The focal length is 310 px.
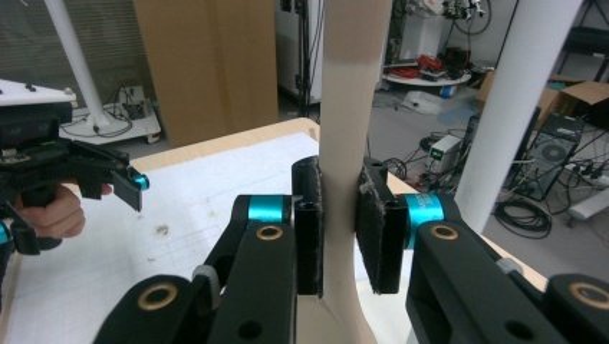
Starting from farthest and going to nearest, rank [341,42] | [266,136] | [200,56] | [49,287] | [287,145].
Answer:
[200,56]
[266,136]
[287,145]
[49,287]
[341,42]

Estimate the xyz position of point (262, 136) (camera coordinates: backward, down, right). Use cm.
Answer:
(-72.8, -8.1, -9.8)

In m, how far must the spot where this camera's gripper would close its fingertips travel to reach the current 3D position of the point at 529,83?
0.094

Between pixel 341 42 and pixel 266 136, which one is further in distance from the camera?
pixel 266 136

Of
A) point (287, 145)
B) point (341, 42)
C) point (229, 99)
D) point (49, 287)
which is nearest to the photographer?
point (341, 42)

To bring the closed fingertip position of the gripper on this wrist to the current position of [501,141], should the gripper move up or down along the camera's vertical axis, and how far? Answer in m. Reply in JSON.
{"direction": "up", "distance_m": 0.021}

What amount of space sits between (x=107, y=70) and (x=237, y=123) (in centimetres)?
96.6

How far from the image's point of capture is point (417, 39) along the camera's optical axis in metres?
2.766

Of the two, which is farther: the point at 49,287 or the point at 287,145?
the point at 287,145

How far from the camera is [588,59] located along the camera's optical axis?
2301mm

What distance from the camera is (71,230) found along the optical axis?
1.021 feet

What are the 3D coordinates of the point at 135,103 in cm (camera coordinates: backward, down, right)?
(-213.1, -46.5, -115.5)

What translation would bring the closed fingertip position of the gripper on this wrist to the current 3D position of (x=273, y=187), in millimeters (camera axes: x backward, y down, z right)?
(-426, 20, -61)

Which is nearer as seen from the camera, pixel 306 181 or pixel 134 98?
pixel 306 181

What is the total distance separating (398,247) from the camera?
7.8cm

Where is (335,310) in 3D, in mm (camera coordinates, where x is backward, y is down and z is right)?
(-124, 56, 12)

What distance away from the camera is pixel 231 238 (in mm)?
76

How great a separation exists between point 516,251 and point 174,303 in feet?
5.141

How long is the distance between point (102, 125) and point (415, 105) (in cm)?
228.1

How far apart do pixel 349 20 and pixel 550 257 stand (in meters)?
1.599

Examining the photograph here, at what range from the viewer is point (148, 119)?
6.830 feet

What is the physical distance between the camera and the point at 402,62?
9.375ft

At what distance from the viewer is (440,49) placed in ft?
10.066

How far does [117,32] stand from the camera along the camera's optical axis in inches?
79.95

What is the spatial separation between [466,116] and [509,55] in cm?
258.7

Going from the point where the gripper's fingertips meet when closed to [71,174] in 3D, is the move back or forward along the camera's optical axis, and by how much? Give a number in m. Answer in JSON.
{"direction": "forward", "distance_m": 0.165}

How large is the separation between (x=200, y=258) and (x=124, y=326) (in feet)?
1.266
